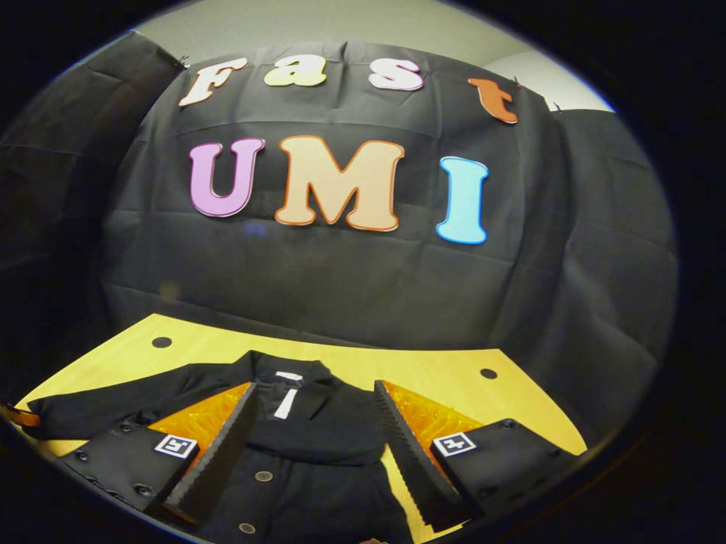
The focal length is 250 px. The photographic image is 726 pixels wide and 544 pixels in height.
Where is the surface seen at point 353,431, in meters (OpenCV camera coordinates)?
(-0.001, 0.268, 0.304)

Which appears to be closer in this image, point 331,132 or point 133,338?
point 133,338

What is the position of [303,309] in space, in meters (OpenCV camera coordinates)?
(-0.183, 0.131, 0.755)

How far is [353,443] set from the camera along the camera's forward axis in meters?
0.275

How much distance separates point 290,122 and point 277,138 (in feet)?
0.264

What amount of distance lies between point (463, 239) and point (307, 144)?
0.566 meters

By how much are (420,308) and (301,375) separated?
1.445ft

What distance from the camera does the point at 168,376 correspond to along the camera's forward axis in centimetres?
31.7

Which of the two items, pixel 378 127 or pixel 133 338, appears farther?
pixel 378 127

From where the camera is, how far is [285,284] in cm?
74.2

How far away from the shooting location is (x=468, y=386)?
47.4 centimetres

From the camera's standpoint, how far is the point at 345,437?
0.947ft

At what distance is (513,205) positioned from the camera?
2.292 ft

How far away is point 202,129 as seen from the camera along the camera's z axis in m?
0.617

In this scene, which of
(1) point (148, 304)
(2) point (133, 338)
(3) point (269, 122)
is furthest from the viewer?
(1) point (148, 304)

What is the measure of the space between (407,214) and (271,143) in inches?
19.28

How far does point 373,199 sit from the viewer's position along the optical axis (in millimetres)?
700

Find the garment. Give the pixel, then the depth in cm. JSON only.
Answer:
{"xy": [302, 431], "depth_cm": 29.1}
